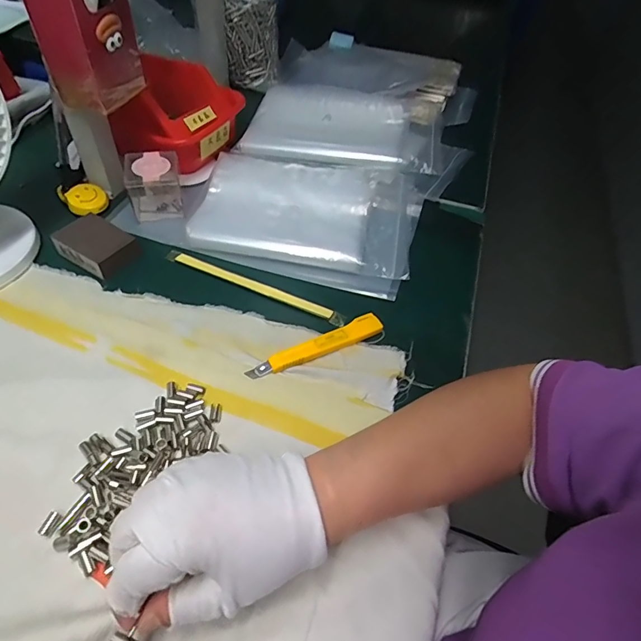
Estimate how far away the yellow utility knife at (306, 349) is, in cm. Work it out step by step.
Edges: (249, 378), (380, 320)
Physical size across the line of sight ≈ 12.9 cm
Size in pixels = √((380 - 249)² + (378 - 320)²) = 143 px
Focal length ≈ 440 px
Depth = focal length × physical size / size in pixels = 440 × 12.9 / 143 = 39.7 cm
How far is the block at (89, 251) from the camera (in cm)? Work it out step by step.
Edges: (63, 227), (126, 265)
Physical size across the line of sight ≈ 7.5 cm
Size in pixels = √((126 - 63)² + (265 - 227)²) = 74 px
Depth = focal length × physical size / size in pixels = 440 × 7.5 / 74 = 44.6 cm
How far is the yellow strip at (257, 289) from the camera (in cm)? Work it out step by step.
Edges: (170, 252), (344, 322)
Physical size across the line of sight ≈ 19.0 cm
Size in pixels = √((344 - 170)² + (322 - 252)²) = 188 px
Depth = focal length × physical size / size in pixels = 440 × 19.0 / 188 = 44.5 cm
